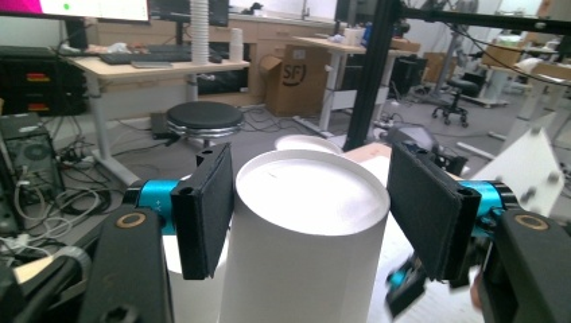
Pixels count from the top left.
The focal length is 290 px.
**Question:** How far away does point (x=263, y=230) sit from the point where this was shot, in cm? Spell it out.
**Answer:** Eight centimetres.

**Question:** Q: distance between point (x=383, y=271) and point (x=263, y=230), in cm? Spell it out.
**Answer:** Thirty-seven centimetres.

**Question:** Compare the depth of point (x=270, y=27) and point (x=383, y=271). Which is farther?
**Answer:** Point (x=270, y=27).

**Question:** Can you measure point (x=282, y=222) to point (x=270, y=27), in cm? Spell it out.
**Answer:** Two hundred ninety-nine centimetres.

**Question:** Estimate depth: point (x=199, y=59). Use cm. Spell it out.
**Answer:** One hundred forty-five centimetres.

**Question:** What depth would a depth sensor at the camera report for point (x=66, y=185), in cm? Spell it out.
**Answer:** One hundred forty-eight centimetres.

